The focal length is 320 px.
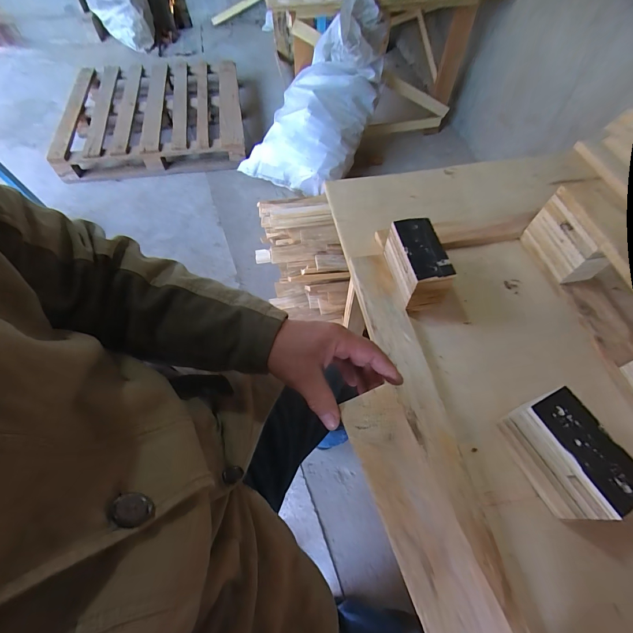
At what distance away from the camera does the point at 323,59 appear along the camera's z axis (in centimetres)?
148.8

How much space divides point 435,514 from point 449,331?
0.292 meters

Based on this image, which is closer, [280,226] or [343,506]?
[343,506]

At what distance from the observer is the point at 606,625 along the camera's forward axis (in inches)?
13.04

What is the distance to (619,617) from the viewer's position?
1.098 feet

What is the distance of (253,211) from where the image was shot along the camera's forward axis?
1535 mm

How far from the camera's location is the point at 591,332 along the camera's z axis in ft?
1.597

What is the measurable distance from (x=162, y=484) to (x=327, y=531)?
0.838 m

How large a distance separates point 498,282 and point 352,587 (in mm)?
800

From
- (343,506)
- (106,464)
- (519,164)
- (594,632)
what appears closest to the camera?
(106,464)

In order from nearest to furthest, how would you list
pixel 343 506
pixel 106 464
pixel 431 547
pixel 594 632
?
pixel 106 464, pixel 431 547, pixel 594 632, pixel 343 506

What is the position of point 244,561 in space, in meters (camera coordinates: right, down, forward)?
(-0.069, 0.232, 0.306)

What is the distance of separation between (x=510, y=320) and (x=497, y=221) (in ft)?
0.660

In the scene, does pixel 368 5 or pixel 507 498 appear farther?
pixel 368 5

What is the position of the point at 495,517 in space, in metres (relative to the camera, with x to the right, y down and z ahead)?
(0.210, 0.236, 0.379)

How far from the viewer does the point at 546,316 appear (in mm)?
512

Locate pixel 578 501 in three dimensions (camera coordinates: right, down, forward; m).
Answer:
(0.275, 0.194, 0.340)

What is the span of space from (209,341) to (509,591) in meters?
0.399

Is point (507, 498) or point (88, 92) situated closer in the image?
point (507, 498)

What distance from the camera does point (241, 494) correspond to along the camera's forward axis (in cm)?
33.3

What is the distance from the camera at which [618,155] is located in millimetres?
697

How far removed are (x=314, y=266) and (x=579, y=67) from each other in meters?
1.292

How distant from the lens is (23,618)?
5.54 inches
